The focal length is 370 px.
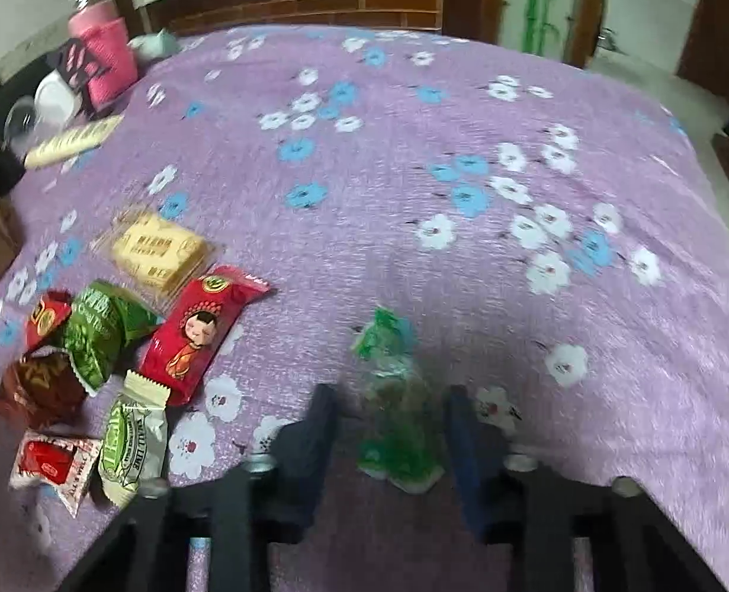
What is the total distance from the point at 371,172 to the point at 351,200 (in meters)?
0.025

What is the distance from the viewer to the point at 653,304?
0.130 m

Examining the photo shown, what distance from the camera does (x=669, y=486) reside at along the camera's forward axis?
0.284ft

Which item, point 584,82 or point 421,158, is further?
point 584,82

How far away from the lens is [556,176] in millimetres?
177

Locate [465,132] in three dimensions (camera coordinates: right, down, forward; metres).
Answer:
(0.063, -0.103, 0.208)

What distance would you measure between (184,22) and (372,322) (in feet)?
4.357

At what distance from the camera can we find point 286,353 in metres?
0.140

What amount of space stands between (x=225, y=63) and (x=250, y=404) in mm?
370

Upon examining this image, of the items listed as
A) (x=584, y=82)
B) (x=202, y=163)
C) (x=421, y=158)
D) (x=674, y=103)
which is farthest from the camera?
(x=674, y=103)

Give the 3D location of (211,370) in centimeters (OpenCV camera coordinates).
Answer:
(-6.3, 3.0, 13.8)

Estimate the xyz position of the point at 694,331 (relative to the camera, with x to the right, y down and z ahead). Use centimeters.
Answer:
(15.5, 1.6, 11.8)

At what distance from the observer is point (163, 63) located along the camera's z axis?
0.376m

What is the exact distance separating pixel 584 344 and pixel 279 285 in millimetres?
132

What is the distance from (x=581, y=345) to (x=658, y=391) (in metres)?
0.042

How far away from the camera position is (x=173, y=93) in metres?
0.299

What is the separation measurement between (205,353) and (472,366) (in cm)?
10.3

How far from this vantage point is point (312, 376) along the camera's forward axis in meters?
0.134

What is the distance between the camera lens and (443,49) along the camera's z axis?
0.950 ft

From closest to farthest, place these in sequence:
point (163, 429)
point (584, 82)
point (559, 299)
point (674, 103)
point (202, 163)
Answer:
1. point (163, 429)
2. point (559, 299)
3. point (202, 163)
4. point (584, 82)
5. point (674, 103)

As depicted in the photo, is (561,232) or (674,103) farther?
(674,103)

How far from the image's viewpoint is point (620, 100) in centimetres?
23.9
